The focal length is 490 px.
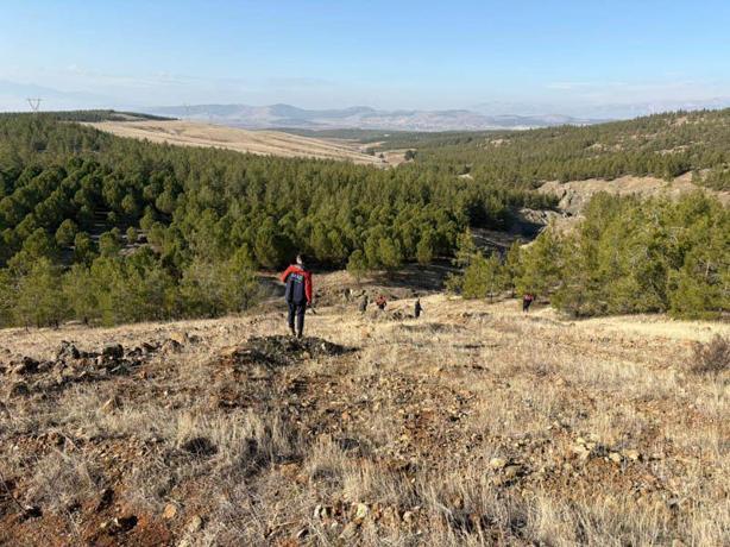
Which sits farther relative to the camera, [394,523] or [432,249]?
[432,249]

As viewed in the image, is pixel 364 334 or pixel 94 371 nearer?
pixel 94 371

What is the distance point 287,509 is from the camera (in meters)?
4.77

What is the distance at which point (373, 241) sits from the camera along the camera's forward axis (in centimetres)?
6097

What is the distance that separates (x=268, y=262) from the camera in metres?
62.2

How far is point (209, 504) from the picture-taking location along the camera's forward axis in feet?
16.1

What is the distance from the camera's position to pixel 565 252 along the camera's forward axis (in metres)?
37.0

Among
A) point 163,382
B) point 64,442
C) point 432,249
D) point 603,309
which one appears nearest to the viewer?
point 64,442

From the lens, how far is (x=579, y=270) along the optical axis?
1373 inches

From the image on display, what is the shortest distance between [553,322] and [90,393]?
2338 centimetres

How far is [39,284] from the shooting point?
134 feet

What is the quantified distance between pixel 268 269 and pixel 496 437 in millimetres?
59821

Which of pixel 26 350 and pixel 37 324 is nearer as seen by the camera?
pixel 26 350

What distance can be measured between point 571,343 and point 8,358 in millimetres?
17432

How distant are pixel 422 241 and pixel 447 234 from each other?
7.28m

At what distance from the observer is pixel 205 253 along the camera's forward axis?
56.5m

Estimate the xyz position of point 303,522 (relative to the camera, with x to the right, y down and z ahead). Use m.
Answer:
(-0.57, 2.32, 4.54)

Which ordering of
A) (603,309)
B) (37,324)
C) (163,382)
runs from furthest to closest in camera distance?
(37,324)
(603,309)
(163,382)

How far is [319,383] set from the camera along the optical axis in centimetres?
938

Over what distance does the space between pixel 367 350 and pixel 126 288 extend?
3232 centimetres

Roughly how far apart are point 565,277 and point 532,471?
32.9 metres

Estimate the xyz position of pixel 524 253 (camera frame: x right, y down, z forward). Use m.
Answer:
(13.82, -1.70, 42.19)

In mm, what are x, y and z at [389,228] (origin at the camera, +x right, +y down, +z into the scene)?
(3340, -6109, 66875)
